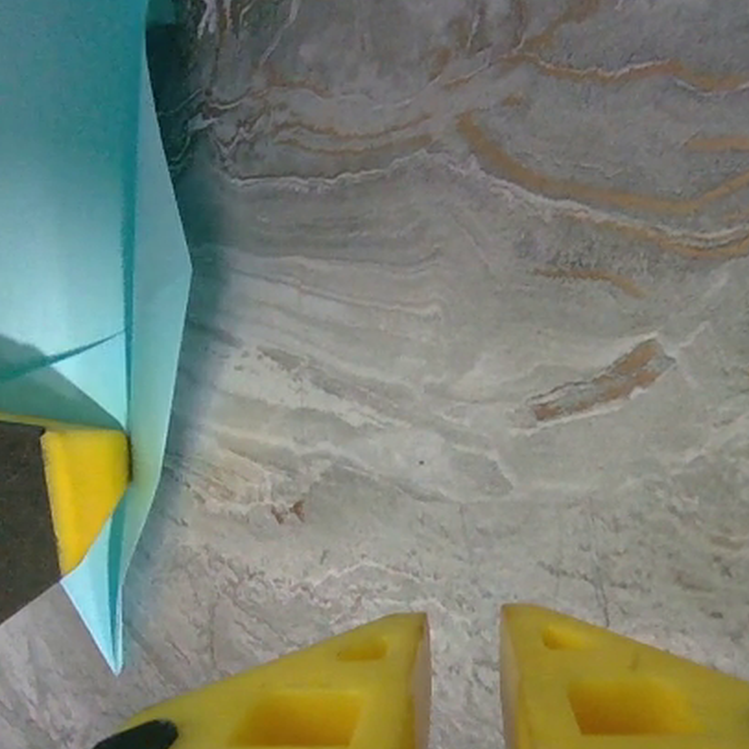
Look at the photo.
The gripper needs to line up with the paper at (26,242); what side-to-side move does that take? Report lengths in mm. No need to be exact. Tell me briefly. Just about 103mm to the left.
Gripper vs the paper at (26,242) in the camera picture: move up or move down to point straight at it? Answer in a sentence. Move the hand up.
Find the depth of the paper at (26,242). Report lengths in mm. No need to be exact. Answer in a sentence. The paper at (26,242) sits about 169mm away.
